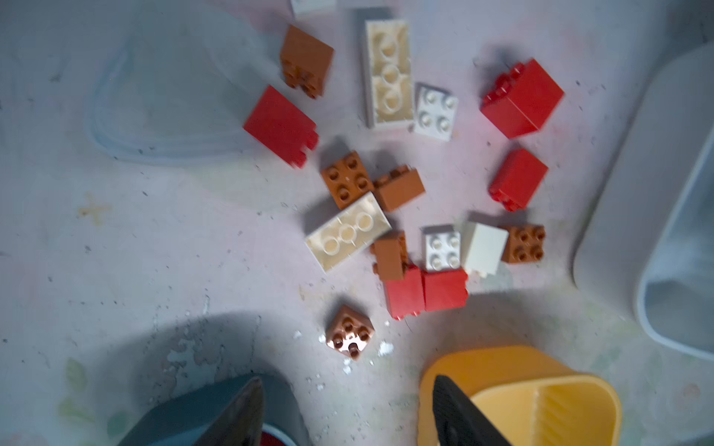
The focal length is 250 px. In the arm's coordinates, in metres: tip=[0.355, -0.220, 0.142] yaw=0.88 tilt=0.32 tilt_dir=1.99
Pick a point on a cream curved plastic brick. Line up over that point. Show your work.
Cream curved plastic brick: pixel (360, 223)
Going straight down, the gripper lands at: (322, 276)
Gap right in the picture ≈ 0.030 m
Gap up in the picture ≈ 0.045 m
Picture right, in the arm's axes = (cos(yaw), sin(yaw)) = (cos(0.88), sin(0.88)) = (0.637, 0.771)
Picture up, in the arm's axes = (-sin(yaw), cos(yaw)) = (-0.771, 0.637)
Move = gap right * picture right + gap up * picture up = 0.030 * (0.637, 0.771) + 0.045 * (-0.771, 0.637) = (-0.016, 0.052) m
New position = tip + move = (0.355, -0.220) + (-0.016, 0.052) = (0.339, -0.168) m
Distance to move = sqrt((-0.016)^2 + 0.052^2) = 0.054 m
Lined up before moving (within 0.02 m)? 0.054 >= 0.02, so no
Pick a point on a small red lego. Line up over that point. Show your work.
Small red lego: pixel (276, 124)
Going straight down, the gripper lands at: (322, 276)
Gap right in the picture ≈ -0.031 m
Gap up in the picture ≈ 0.110 m
Picture right, in the arm's axes = (cos(yaw), sin(yaw)) = (cos(0.88), sin(0.88)) = (0.637, 0.771)
Picture up, in the arm's axes = (-sin(yaw), cos(yaw)) = (-0.771, 0.637)
Move = gap right * picture right + gap up * picture up = -0.031 * (0.637, 0.771) + 0.110 * (-0.771, 0.637) = (-0.105, 0.046) m
New position = tip + move = (0.355, -0.220) + (-0.105, 0.046) = (0.250, -0.174) m
Distance to move = sqrt((-0.105)^2 + 0.046^2) = 0.115 m
Lined up before moving (within 0.02 m)? 0.115 >= 0.02, so no
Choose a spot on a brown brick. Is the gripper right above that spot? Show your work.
Brown brick: pixel (306, 54)
Going straight down, the gripper lands at: (322, 276)
Gap right in the picture ≈ -0.010 m
Gap up in the picture ≈ 0.152 m
Picture right, in the arm's axes = (cos(yaw), sin(yaw)) = (cos(0.88), sin(0.88)) = (0.637, 0.771)
Picture up, in the arm's axes = (-sin(yaw), cos(yaw)) = (-0.771, 0.637)
Move = gap right * picture right + gap up * picture up = -0.010 * (0.637, 0.771) + 0.152 * (-0.771, 0.637) = (-0.124, 0.089) m
New position = tip + move = (0.355, -0.220) + (-0.124, 0.089) = (0.231, -0.131) m
Distance to move = sqrt((-0.124)^2 + 0.089^2) = 0.153 m
Lined up (within 0.02 m)? 0.153 >= 0.02, so no
